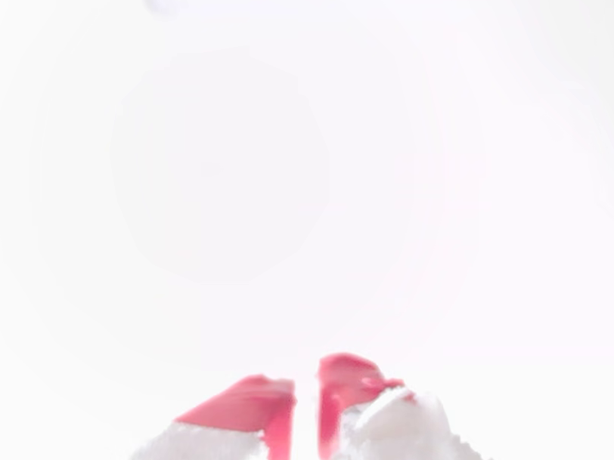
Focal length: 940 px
* **pixel (506, 298) distance to camera:** 23.4 cm
* **pixel (492, 207) distance from pixel (506, 298):** 2.4 cm
* **depth at pixel (322, 331):** 22.9 cm
